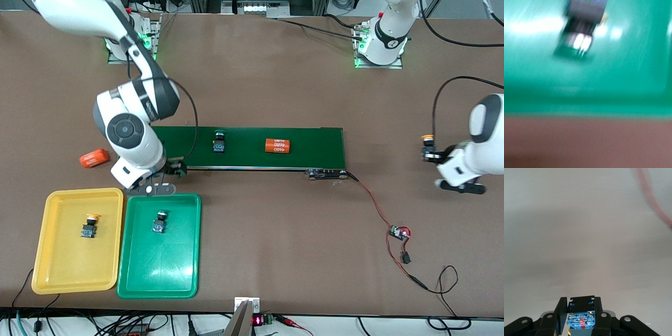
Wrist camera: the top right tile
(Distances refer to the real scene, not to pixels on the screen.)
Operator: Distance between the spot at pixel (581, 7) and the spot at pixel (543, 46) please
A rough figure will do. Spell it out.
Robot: Five centimetres.
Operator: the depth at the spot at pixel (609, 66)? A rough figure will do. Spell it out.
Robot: Thirty-one centimetres.
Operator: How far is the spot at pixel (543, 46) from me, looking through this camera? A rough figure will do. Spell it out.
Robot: Thirty centimetres.
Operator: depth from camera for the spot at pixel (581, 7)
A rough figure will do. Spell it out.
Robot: Twenty-seven centimetres.
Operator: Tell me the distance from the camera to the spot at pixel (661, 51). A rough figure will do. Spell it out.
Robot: Thirty-two centimetres.
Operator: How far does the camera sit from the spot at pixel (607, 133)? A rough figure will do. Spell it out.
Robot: Thirty-two centimetres.
